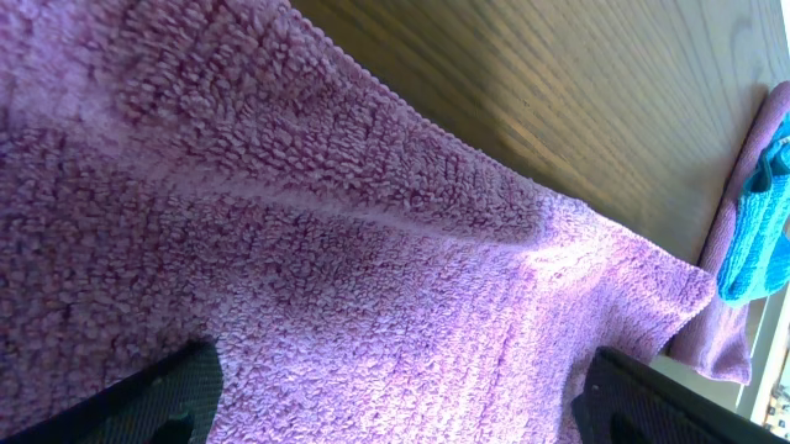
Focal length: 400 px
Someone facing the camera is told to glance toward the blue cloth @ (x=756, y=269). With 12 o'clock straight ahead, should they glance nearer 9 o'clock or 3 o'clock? 9 o'clock
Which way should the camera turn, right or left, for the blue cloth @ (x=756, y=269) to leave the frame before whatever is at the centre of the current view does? Left
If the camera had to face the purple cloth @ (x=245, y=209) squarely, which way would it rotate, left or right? Left
